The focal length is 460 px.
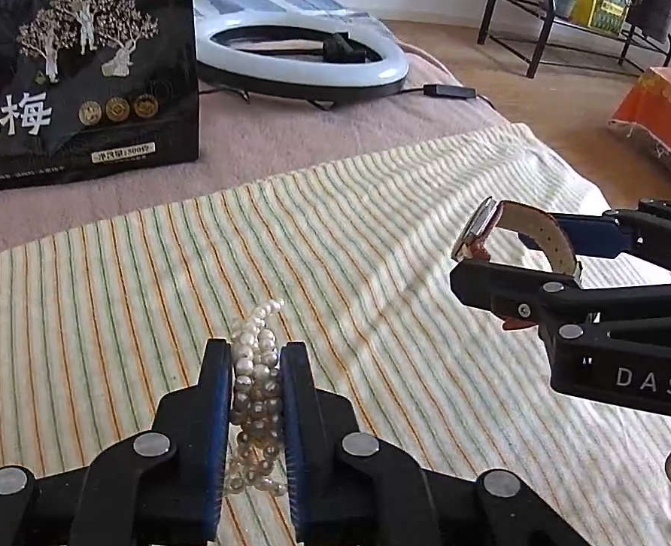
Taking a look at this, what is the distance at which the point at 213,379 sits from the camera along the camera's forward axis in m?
0.099

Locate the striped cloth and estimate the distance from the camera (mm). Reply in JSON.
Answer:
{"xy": [71, 335], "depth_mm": 209}

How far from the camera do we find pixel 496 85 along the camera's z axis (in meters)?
1.461

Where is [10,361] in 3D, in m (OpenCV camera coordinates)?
(-0.160, 0.048, 0.188)

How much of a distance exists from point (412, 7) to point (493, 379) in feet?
6.424

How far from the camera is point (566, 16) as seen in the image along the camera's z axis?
5.250 ft

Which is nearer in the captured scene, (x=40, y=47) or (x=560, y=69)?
(x=40, y=47)

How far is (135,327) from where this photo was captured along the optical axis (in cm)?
22.2

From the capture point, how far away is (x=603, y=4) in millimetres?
1588

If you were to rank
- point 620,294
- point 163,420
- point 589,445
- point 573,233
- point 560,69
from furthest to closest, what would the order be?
point 560,69, point 589,445, point 573,233, point 620,294, point 163,420

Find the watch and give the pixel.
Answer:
(514, 237)

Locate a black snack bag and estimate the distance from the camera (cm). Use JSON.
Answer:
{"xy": [40, 79], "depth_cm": 24.5}

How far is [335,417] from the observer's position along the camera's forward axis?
9.3 cm

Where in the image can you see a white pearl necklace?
(256,403)

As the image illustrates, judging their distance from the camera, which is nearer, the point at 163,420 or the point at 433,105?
the point at 163,420

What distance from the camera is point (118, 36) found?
0.255 m

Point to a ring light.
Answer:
(304, 53)

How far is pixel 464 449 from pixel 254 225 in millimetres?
182

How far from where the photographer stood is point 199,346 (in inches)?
8.82

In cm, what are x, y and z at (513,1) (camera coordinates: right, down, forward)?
(77.7, -106.6, 156.5)

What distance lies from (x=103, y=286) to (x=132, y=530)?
0.671ft

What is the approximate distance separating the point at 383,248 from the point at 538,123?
4.223 ft
